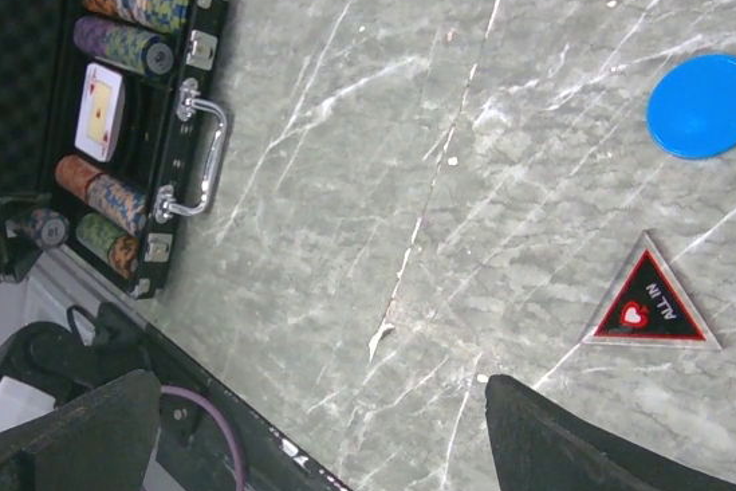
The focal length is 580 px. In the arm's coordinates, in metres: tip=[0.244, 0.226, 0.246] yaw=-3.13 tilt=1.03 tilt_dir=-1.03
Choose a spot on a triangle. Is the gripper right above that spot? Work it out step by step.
Triangle: at (645, 315)
Where the gripper would land: (602, 330)
Gap right in the picture: about 0.022 m
Gap up in the picture: about 0.010 m
Picture right, in the arm's axes = (cos(yaw), sin(yaw)) = (cos(-3.13), sin(-3.13)) = (-1.000, -0.012)
Picture up, in the arm's axes = (-sin(yaw), cos(yaw)) = (0.012, -1.000)
Move = gap right * picture right + gap up * picture up = 0.022 * (-1.000, -0.012) + 0.010 * (0.012, -1.000) = (-0.022, -0.010) m
Target = tip + move = (0.244, 0.226) + (-0.022, -0.010) = (0.222, 0.216) m
Length of the move = sqrt((-0.022)^2 + (-0.010)^2) = 0.024 m
Lined up (within 0.02 m)? 0.024 >= 0.02, so no
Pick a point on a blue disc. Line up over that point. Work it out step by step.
Blue disc: at (708, 97)
Where the gripper would land: (602, 330)
Gap right in the picture: about 0.050 m
Gap up in the picture: about 0.119 m
Picture right, in the arm's axes = (cos(yaw), sin(yaw)) = (cos(-3.13), sin(-3.13)) = (-1.000, -0.012)
Picture up, in the arm's axes = (-sin(yaw), cos(yaw)) = (0.012, -1.000)
Move = gap right * picture right + gap up * picture up = 0.050 * (-1.000, -0.012) + 0.119 * (0.012, -1.000) = (-0.049, -0.120) m
Target = tip + move = (0.244, 0.226) + (-0.049, -0.120) = (0.195, 0.106) m
Length of the move = sqrt((-0.049)^2 + (-0.120)^2) = 0.130 m
Lined up before moving (within 0.02 m)? 0.130 >= 0.02, so no
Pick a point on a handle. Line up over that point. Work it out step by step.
Handle: at (191, 103)
Where the gripper would land: (602, 330)
Gap right in the picture: about -0.332 m
Gap up in the picture: about 0.185 m
Picture right, in the arm's axes = (cos(yaw), sin(yaw)) = (cos(-3.13), sin(-3.13)) = (-1.000, -0.012)
Picture up, in the arm's axes = (-sin(yaw), cos(yaw)) = (0.012, -1.000)
Move = gap right * picture right + gap up * picture up = -0.332 * (-1.000, -0.012) + 0.185 * (0.012, -1.000) = (0.334, -0.181) m
Target = tip + move = (0.244, 0.226) + (0.334, -0.181) = (0.578, 0.045) m
Length of the move = sqrt(0.334^2 + (-0.181)^2) = 0.380 m
Lined up before moving (within 0.02 m)? 0.380 >= 0.02, so no
